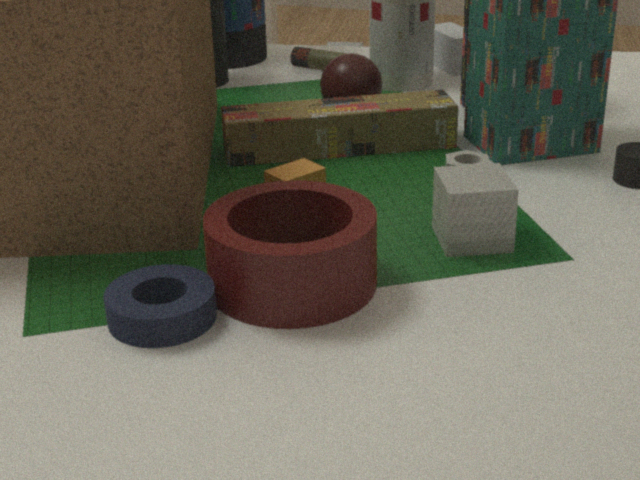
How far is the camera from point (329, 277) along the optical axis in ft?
1.768

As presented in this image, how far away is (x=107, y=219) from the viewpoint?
62.7 cm

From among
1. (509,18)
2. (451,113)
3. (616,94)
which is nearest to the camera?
(509,18)

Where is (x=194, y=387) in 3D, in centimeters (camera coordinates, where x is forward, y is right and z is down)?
(50.0, -6.6, 7.7)

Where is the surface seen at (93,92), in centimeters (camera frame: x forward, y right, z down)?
(58.8, -14.0, -9.1)

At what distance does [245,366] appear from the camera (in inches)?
20.31

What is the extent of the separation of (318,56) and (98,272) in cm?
45.2

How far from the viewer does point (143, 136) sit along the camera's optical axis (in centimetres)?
60.2

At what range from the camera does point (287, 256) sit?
52.6 cm

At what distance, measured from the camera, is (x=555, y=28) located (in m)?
0.718

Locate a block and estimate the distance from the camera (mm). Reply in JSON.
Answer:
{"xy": [474, 209], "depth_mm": 609}

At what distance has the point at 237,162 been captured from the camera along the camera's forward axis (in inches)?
30.21

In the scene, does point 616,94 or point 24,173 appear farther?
point 616,94

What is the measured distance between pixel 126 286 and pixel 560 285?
26.3 cm

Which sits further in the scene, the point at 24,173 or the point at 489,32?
the point at 489,32

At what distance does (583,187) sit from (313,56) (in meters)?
0.374

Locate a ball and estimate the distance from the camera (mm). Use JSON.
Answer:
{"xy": [350, 77], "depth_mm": 832}

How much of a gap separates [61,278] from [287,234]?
5.80 inches

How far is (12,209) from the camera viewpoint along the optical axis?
0.620 meters
